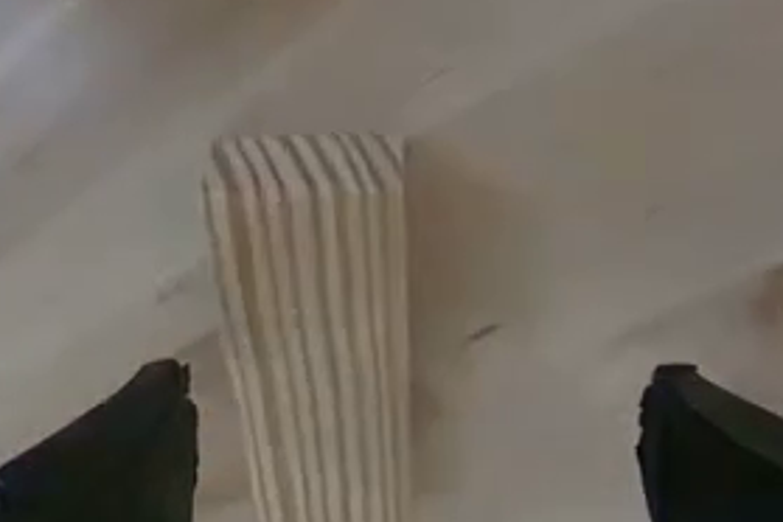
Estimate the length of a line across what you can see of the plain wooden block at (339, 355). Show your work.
Physical size: about 2.4 cm
Edge pixels: (229, 358), (409, 354)
Size in pixels = sqrt((409 - 229)^2 + (358 - 354)^2) = 180 px
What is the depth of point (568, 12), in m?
0.105
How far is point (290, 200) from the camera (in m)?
0.105
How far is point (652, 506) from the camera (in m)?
0.101
